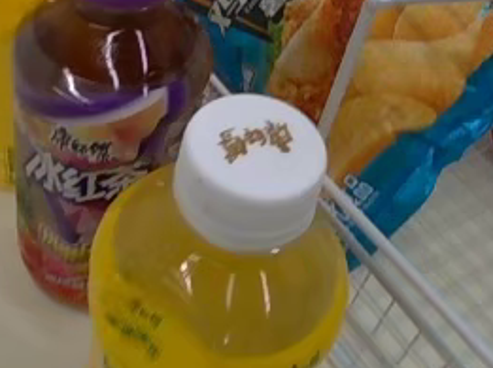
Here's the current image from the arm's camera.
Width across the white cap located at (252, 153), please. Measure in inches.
1.1 in
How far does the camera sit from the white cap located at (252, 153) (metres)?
0.153 m
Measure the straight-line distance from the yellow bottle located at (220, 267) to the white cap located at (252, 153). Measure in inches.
1.0 in
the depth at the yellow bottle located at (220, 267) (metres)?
0.158 m
